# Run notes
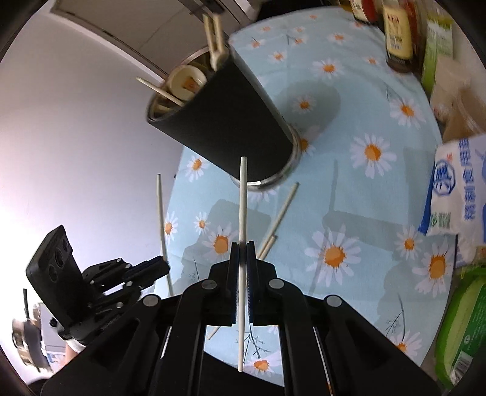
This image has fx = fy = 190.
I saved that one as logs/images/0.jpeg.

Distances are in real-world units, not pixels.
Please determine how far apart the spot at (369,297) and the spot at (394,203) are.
Roughly 10.6 cm in a straight line.

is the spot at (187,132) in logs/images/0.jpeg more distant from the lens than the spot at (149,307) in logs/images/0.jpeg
Yes.

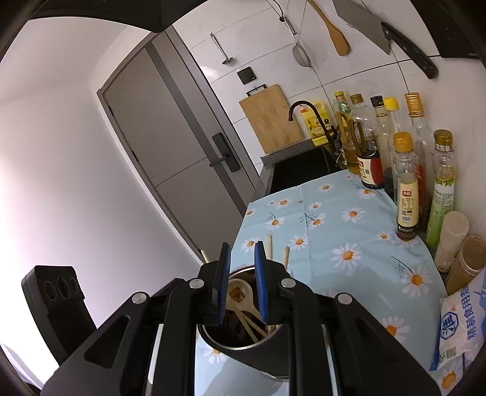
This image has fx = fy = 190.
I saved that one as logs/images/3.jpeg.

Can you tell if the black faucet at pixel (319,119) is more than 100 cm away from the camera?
No.

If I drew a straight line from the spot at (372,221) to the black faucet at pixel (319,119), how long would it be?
Around 66.4 cm.

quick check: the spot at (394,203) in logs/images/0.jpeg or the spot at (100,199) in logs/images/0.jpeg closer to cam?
The spot at (394,203) in logs/images/0.jpeg is nearer.

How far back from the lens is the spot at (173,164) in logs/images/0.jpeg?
159.4 cm or so.

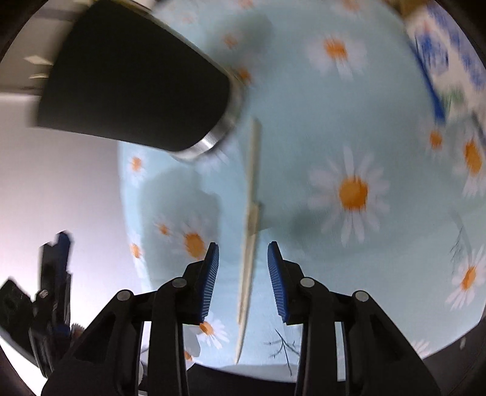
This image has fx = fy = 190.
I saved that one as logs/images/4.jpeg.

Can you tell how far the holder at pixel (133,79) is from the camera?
8.5 cm or so.

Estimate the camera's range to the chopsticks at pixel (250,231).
Around 16.2 cm.

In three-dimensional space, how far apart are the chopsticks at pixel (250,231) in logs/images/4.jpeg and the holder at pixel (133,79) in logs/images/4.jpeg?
Straight line: 15.0 cm.

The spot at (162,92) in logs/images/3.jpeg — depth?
About 107.0 cm.

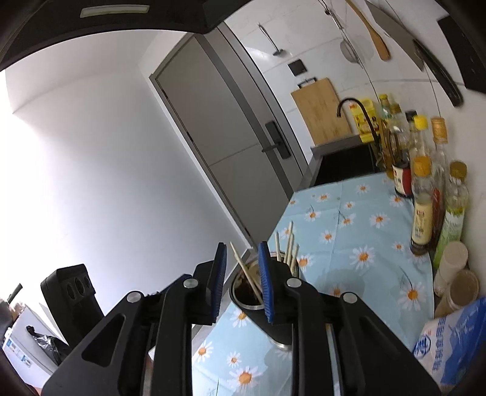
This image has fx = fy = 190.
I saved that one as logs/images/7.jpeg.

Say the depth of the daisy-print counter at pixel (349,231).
The daisy-print counter at pixel (349,231) sits about 43.1 cm away.

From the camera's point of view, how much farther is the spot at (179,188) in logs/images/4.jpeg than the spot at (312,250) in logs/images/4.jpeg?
6.7 cm.

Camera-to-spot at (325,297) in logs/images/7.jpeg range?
7.2 cm.

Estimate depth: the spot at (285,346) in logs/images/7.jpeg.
The depth is 25.7 cm.

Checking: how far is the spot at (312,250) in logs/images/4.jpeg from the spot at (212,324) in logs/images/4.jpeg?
The distance is about 14.8 cm.

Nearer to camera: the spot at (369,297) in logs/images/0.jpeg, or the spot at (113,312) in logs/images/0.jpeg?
That's the spot at (113,312) in logs/images/0.jpeg.

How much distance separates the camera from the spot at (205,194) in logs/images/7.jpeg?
Depth: 179.0 cm.

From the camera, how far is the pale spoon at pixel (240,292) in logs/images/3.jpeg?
I'd say 20.8 cm.

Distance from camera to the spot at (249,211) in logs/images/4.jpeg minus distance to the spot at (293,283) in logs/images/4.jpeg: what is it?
by 8.4 cm

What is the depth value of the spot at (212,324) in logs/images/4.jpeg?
The spot at (212,324) in logs/images/4.jpeg sits about 18.5 cm away.

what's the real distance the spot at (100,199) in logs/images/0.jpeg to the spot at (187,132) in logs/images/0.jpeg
130.3 cm

